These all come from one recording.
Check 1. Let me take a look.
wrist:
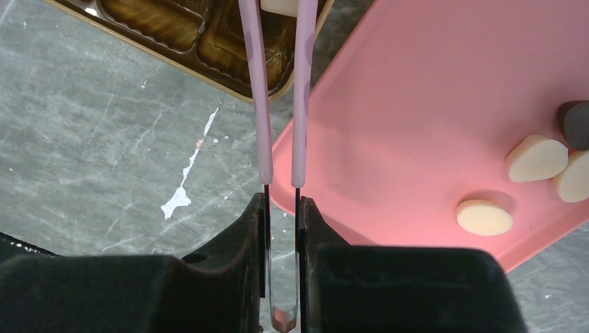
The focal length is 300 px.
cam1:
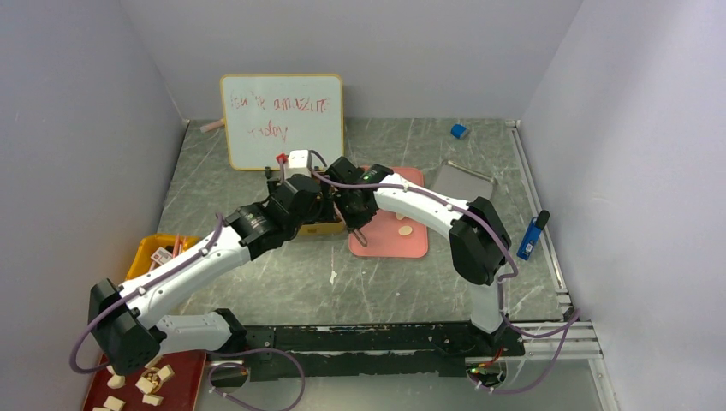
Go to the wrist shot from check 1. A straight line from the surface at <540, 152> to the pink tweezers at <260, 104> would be 182 mm long.
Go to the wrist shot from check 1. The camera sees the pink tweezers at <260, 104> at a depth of 121 mm.
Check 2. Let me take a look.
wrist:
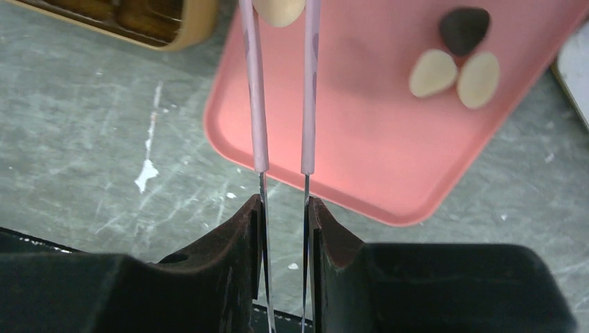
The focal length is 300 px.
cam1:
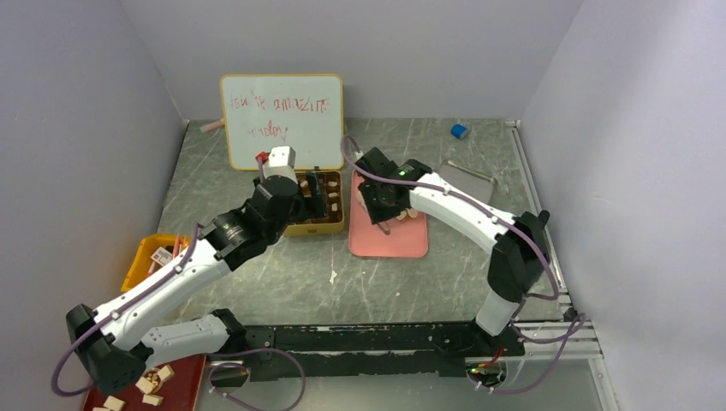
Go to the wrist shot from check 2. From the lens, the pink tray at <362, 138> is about 261 mm away.
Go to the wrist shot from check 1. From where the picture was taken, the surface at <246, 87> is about 147 mm away.
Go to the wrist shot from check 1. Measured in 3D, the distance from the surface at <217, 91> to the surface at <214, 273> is 173 mm.
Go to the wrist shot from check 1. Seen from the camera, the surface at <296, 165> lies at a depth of 132 mm.
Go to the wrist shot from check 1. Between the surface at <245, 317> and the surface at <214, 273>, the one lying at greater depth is the surface at <245, 317>.
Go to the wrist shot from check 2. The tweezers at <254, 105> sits 128 mm from the camera.
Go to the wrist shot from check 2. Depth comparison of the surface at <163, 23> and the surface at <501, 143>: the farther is the surface at <501, 143>.
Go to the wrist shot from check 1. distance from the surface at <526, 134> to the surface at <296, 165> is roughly 170 mm
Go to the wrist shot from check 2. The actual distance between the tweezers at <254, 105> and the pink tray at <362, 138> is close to 152 mm.
